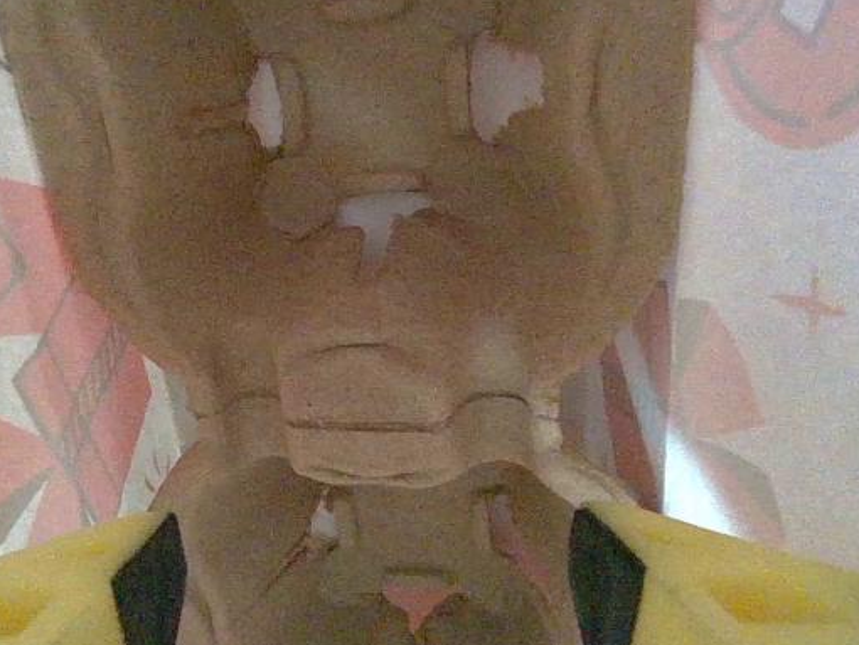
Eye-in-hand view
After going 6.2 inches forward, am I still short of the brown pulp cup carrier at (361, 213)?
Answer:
no
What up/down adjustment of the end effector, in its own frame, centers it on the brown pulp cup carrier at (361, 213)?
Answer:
up 0.9 inches
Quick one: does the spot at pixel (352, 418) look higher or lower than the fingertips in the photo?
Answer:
higher
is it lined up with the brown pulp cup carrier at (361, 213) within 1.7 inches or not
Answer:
yes
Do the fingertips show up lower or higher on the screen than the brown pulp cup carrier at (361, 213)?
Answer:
lower
